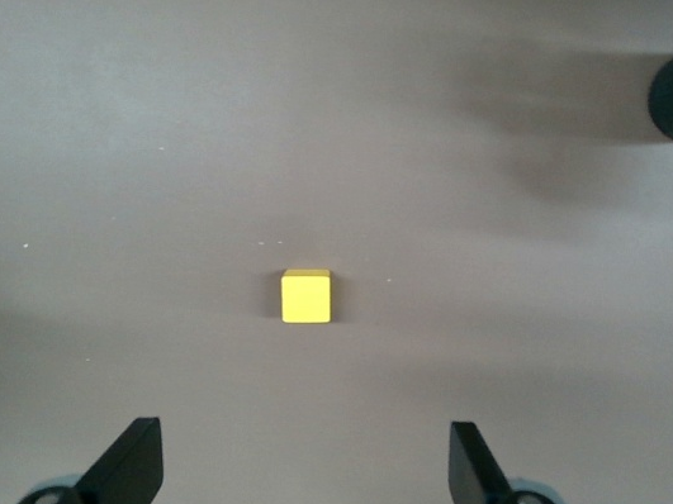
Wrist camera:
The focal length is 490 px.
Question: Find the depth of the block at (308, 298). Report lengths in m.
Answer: approximately 0.513 meters

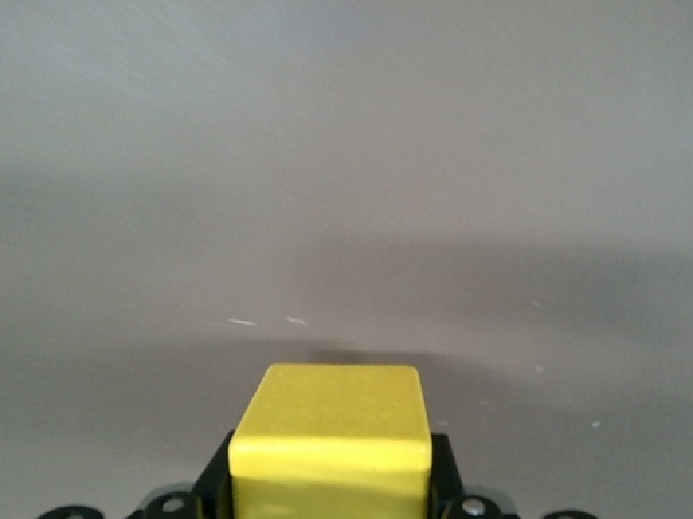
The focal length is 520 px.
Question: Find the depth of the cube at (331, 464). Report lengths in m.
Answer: approximately 0.136 meters

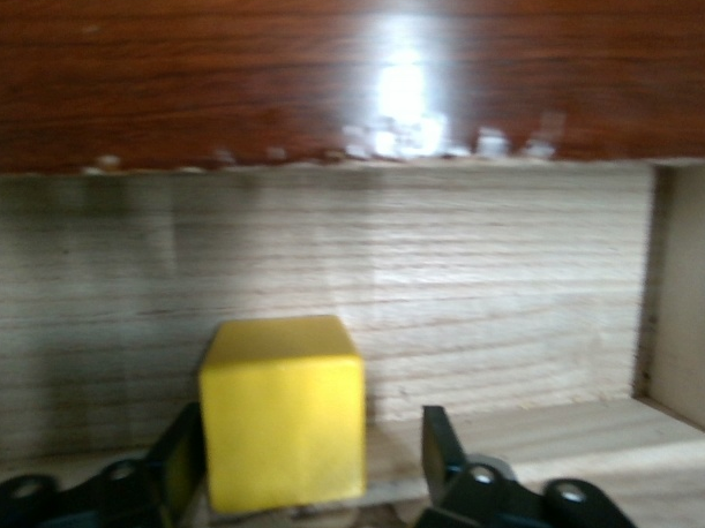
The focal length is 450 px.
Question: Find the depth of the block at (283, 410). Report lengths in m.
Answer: approximately 0.136 meters

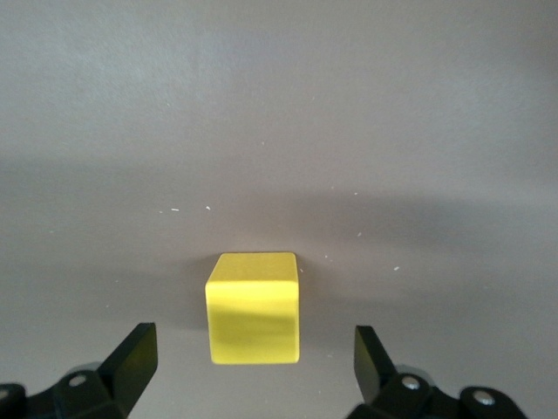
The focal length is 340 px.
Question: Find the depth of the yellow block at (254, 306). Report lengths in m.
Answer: approximately 0.177 meters

